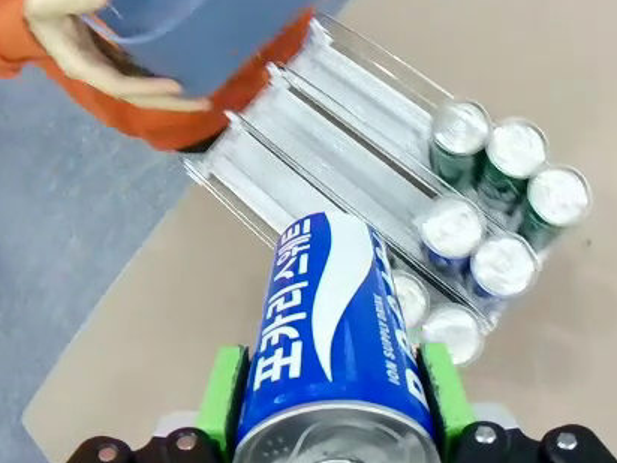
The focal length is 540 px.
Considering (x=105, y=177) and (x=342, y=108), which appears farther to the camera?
(x=105, y=177)

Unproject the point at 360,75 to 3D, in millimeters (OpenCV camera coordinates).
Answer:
(60, -184, 617)

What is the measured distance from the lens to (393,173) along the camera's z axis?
58.3 cm

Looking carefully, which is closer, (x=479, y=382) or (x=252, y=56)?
(x=252, y=56)

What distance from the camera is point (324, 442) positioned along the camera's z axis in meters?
0.110

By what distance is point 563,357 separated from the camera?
507mm

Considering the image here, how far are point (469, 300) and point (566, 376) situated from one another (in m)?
0.139

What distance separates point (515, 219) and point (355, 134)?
0.206 metres

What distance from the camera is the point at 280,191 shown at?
610mm

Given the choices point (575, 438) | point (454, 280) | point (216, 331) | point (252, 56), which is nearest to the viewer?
point (575, 438)

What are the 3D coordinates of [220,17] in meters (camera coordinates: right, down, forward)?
(-0.063, -0.149, 0.353)

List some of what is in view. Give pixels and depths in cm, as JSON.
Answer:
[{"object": "blue can", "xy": [330, 358], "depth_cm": 12.1}]

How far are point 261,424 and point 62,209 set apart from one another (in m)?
1.869

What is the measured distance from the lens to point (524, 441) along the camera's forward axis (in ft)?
0.341

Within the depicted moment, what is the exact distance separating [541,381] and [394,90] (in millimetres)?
362

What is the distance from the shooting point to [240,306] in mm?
600

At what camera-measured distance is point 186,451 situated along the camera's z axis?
104 mm

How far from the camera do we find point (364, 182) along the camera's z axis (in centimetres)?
58.9
